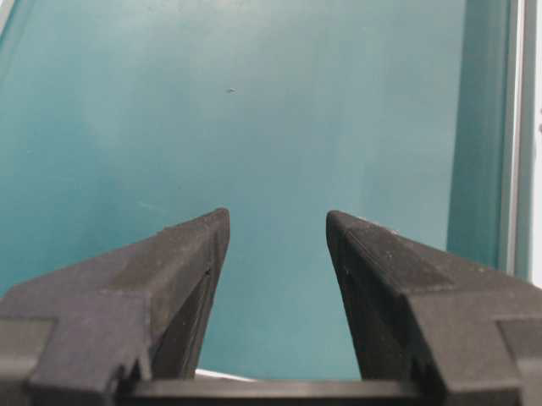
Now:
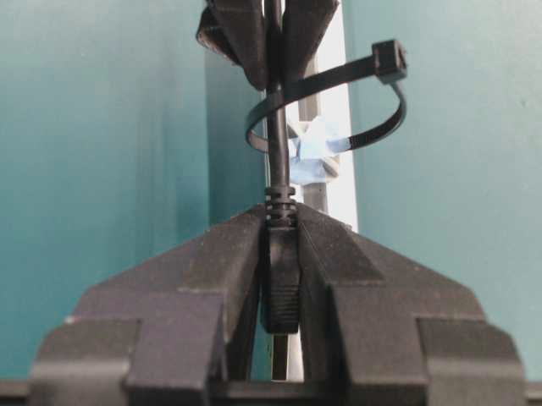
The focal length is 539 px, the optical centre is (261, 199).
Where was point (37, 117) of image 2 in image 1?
[321, 68]
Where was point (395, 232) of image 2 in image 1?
out of view
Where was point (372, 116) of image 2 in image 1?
out of view
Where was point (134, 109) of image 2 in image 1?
[400, 78]
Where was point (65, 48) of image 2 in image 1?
[351, 21]
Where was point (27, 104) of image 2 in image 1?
[314, 56]
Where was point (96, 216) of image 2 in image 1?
[358, 154]
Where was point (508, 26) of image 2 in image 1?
out of view
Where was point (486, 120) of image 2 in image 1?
out of view
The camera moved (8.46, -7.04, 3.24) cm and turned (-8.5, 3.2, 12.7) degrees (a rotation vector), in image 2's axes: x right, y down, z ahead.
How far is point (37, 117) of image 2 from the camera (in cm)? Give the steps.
Match in image 1: (321, 68)
Lens distortion: small
With the camera's turn undone = (321, 68) rotated by (8.5, -3.2, -12.7) degrees = (252, -27)
Shift in x = 252 - 37 = 215 px
Pixels from centre = 252 - 261 = -9 px
Depth = (focal length * move right - pixels from centre * move ahead) / shift = (539 * 8.46 - (-9) * 3.24) / 215 = (4559.94 - (-29.16)) / 215 = 4589.1 / 215 = 21.3 cm
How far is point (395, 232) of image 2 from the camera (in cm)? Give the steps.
Match in image 1: out of view, so can't triangulate
Estimated depth ~ 21.3 cm
